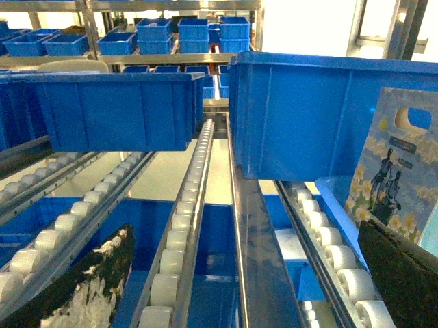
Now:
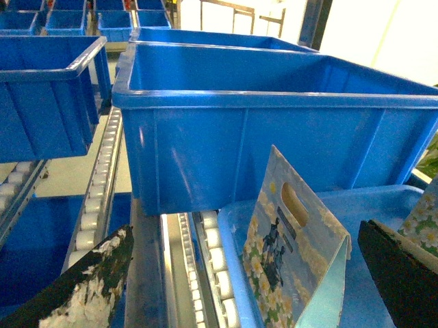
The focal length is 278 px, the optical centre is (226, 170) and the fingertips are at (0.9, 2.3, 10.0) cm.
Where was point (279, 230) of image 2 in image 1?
[393, 158]
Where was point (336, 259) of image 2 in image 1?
out of view
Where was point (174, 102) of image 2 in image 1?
[287, 60]
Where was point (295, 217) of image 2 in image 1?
[414, 132]
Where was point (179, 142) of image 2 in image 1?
[286, 106]
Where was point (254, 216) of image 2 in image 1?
[360, 166]
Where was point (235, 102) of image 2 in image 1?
[340, 63]
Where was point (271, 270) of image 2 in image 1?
[383, 206]
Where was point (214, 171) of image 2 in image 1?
[314, 138]
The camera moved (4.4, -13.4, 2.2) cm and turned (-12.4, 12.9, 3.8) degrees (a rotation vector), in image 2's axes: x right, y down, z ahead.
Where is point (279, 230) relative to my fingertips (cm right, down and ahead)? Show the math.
Match in image 1: (393, 158)
Lens distortion: small
Without the rotation = (393, 158) rotated by (12.4, -12.9, -3.8) degrees = (318, 92)
Parallax in y = 92 − 230 = -138 px
Pixels from centre = 92 − 170 = -78 px
Depth = (focal length × move down − pixels from centre × move ahead) / parallax = (278 × (-13.4) − (-78) × 2.2) / (-138) = (-3725.2 − (-171.6)) / (-138) = -3553.6 / (-138) = 25.8 cm
Right of the camera = (x − centre x) × depth / focal length = (279 − 226) × 25.8 / 278 = 4.9 cm
Down from the camera = (y − centre y) × depth / focal length = (230 − 170) × 25.8 / 278 = 5.6 cm
From the fingertips = (right, down, depth) − fingertips = (4.9, 5.6, 25.8) − (0.9, 2.3, 10.0) = (4.0, 3.3, 15.8) cm
Would the fingertips close on that exact spot? no
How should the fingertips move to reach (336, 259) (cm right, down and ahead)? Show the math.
Match in image 1: out of view, so can't triangulate
Depth by eye ≈ 17.9 cm
Right of the camera = (x − centre x) × depth / focal length = (336 − 226) × 17.9 / 278 = 7.1 cm
Down from the camera = (y − centre y) × depth / focal length = (259 − 170) × 17.9 / 278 = 5.7 cm
From the fingertips = (right, down, depth) − fingertips = (7.1, 5.7, 17.9) − (0.9, 2.3, 10.0) = (6.2, 3.4, 7.9) cm
Would the fingertips close on that exact spot? no
